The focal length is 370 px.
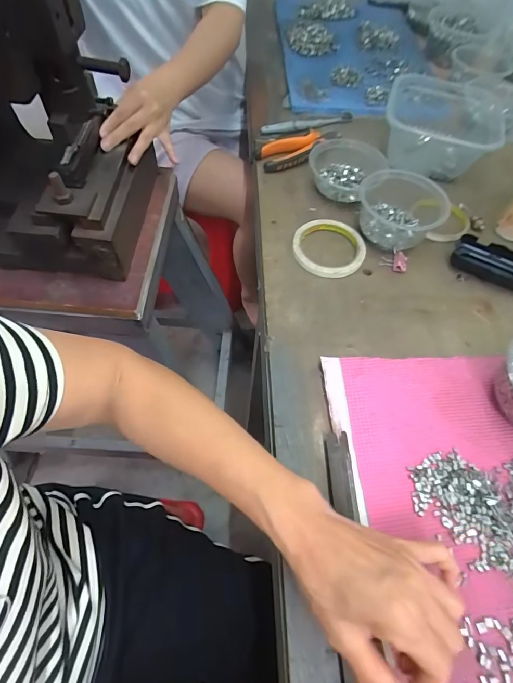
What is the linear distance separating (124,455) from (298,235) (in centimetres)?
67.7

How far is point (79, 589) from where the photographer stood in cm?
35.3

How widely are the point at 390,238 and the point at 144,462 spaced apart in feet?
2.566

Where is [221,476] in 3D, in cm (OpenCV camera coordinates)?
(-2.7, 10.5, 28.9)

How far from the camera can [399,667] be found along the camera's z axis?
262mm

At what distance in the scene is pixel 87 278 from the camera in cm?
50.5

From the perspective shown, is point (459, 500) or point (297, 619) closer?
point (297, 619)

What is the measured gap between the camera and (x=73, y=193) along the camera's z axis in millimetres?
445

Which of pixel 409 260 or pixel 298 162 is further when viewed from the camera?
pixel 298 162

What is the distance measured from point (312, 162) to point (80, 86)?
0.326 meters

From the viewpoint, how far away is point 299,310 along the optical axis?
1.508ft

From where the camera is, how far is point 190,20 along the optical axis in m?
0.668

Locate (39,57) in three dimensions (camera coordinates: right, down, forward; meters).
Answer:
(-0.213, -0.279, 0.366)

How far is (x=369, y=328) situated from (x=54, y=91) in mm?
425

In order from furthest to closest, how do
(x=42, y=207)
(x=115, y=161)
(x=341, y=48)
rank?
(x=341, y=48) > (x=115, y=161) > (x=42, y=207)

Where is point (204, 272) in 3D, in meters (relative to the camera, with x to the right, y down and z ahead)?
(-0.114, -0.151, 0.812)

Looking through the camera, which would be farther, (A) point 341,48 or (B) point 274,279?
(A) point 341,48

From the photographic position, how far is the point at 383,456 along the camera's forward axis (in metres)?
0.363

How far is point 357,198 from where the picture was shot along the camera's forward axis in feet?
1.782

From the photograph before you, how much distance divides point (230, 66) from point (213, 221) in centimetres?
33.3

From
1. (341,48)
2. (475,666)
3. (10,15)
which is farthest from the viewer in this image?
(341,48)

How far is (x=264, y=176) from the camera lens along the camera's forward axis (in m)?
0.591

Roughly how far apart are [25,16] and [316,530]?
476mm
